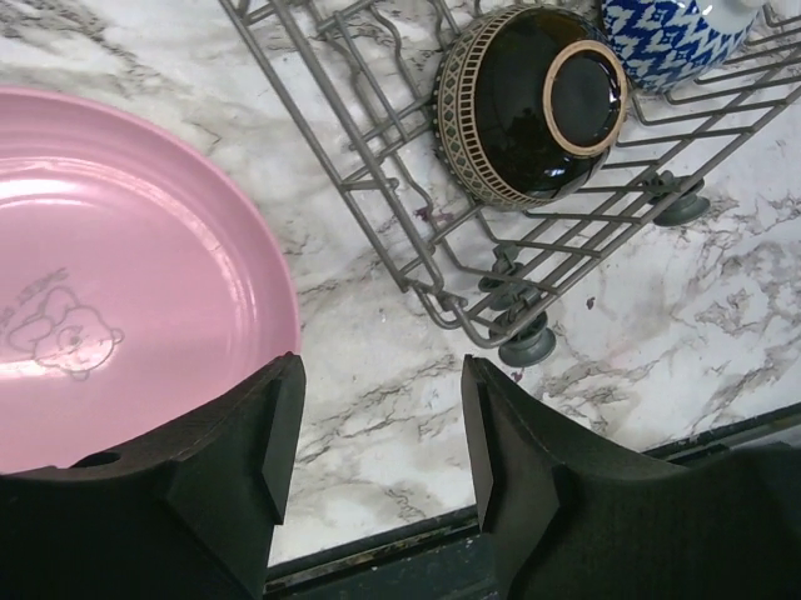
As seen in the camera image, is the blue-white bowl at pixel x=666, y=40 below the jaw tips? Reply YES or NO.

NO

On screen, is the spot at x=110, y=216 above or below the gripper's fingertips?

above

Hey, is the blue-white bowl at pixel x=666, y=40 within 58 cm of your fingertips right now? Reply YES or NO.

YES

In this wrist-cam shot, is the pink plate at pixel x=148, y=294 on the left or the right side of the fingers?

left

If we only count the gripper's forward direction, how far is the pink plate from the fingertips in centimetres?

7.0

